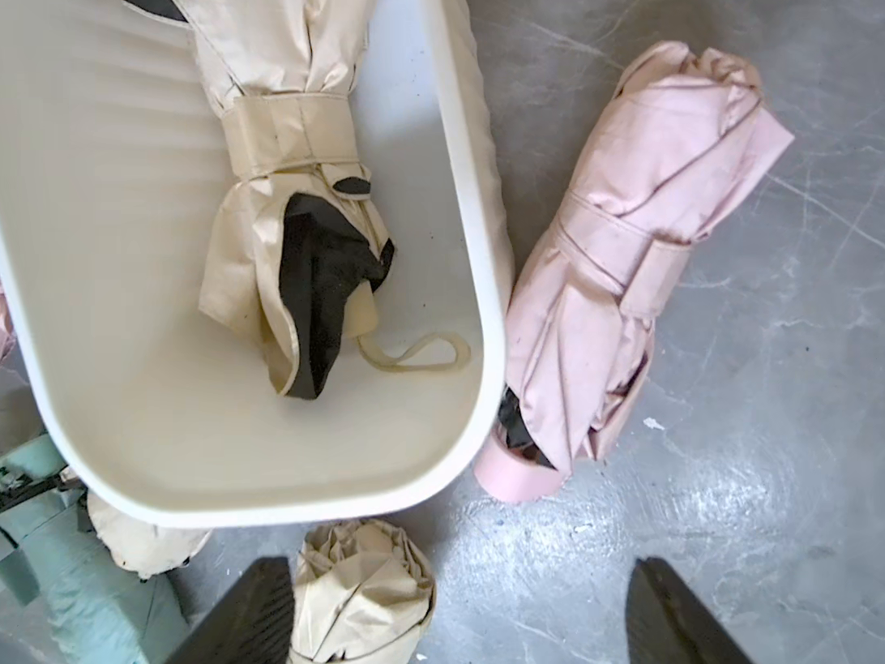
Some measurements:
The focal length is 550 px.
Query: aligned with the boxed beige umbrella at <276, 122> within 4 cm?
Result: no
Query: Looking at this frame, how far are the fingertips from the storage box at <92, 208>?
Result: 19.2 cm
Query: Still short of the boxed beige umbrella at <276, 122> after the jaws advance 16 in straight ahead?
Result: no
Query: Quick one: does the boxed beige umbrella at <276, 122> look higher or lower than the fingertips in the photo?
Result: higher
